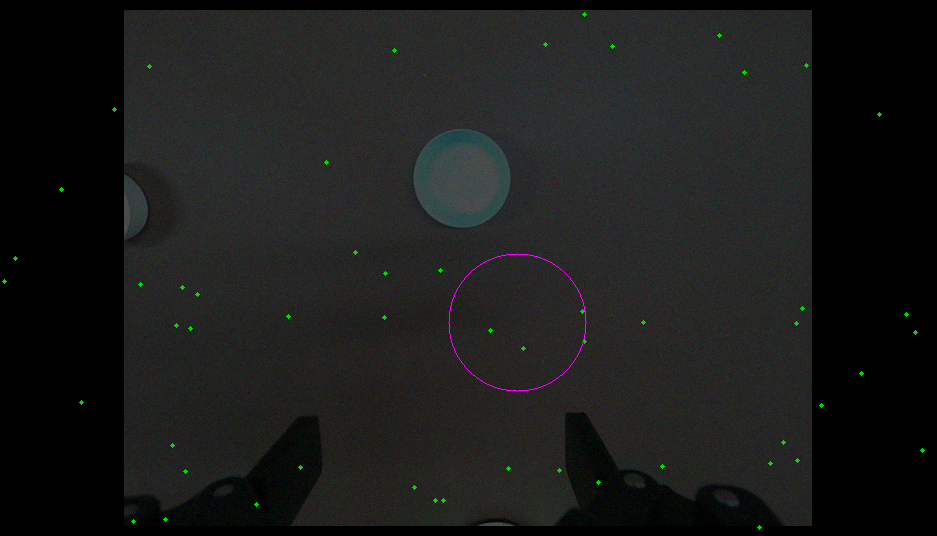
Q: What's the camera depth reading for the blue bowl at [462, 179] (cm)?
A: 54.5cm
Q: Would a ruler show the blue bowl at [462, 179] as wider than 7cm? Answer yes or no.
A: yes
